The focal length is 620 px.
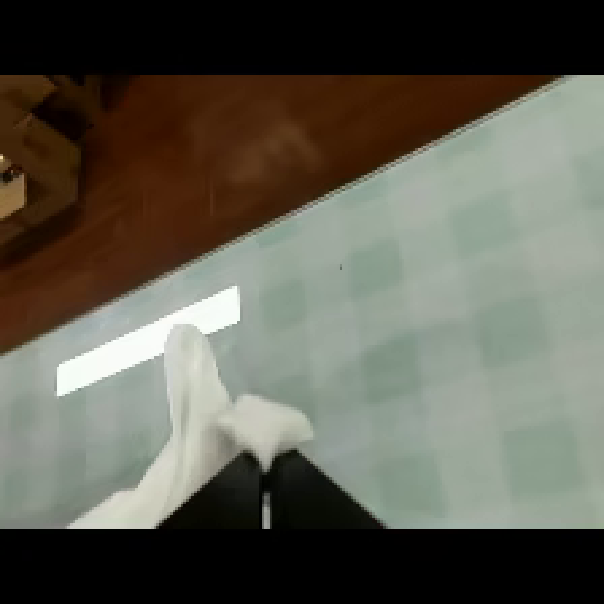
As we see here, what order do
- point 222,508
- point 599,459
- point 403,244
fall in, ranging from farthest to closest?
point 403,244 → point 599,459 → point 222,508

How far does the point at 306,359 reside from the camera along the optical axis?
1.498 ft

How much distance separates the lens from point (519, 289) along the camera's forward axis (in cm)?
38.4

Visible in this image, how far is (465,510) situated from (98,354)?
37.5cm

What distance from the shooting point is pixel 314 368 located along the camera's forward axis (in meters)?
0.45

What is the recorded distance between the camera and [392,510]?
38.1 cm

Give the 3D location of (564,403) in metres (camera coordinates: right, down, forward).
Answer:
(0.169, 0.038, 0.346)

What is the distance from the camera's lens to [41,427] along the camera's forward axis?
60.9cm

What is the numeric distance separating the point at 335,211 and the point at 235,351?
13.8 cm

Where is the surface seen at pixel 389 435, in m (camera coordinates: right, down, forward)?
(0.082, 0.064, 0.398)

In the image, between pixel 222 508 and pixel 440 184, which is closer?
pixel 222 508

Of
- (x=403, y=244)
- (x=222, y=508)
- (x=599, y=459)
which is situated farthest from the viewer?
(x=403, y=244)

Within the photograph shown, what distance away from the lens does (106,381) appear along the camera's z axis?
0.58m

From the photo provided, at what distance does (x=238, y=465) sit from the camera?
6.73 inches

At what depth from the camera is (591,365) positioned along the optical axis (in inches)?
13.58

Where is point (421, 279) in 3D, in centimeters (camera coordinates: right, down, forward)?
(11.0, -3.9, 42.6)

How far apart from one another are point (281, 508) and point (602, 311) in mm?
272

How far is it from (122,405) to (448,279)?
30.3 cm

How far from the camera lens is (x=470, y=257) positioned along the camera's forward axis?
411mm

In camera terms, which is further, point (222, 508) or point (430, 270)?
point (430, 270)

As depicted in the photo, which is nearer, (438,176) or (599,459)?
(599,459)

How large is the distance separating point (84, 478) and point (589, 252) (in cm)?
43.2

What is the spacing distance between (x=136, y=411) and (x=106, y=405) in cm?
4.0
